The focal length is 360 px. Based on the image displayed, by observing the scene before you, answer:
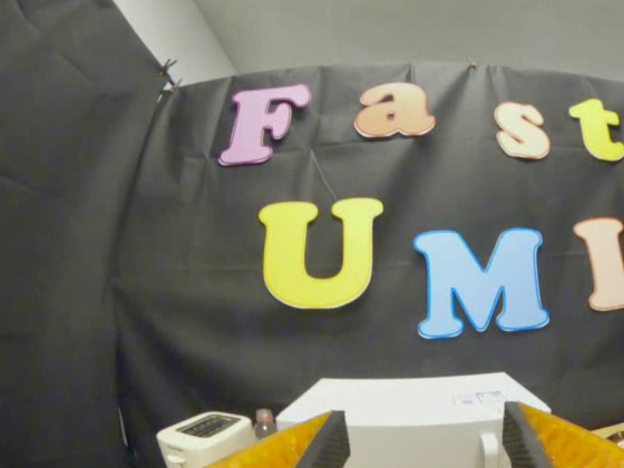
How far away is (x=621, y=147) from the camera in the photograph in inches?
34.67

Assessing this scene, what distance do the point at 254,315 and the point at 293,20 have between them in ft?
8.388

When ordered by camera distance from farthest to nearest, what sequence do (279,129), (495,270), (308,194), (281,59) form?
(281,59) > (279,129) > (308,194) > (495,270)

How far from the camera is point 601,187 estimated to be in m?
0.856

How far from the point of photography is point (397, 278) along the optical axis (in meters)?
0.912

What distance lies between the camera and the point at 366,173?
104.6 cm

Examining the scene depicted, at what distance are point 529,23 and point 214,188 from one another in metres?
2.468

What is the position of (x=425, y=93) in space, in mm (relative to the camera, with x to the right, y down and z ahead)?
(369, -578, 1135)

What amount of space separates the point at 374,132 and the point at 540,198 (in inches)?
22.76

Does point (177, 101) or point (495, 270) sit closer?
point (495, 270)

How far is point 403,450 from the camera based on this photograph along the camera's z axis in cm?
44.2

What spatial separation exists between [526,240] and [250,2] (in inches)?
107.61

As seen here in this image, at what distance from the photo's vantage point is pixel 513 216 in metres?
0.895

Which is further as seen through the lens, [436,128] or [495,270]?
[436,128]

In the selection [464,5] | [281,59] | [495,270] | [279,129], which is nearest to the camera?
[495,270]

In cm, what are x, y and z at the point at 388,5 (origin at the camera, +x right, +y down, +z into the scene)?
(39.2, -191.0, 207.7)

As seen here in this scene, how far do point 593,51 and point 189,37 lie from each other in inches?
121.75

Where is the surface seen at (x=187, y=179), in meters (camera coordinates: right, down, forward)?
(-0.434, -0.205, 1.160)

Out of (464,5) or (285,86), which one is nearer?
(285,86)

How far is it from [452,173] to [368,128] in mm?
326

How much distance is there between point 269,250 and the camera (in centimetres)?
99.6

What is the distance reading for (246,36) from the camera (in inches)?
100.71

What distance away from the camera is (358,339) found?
88.5cm
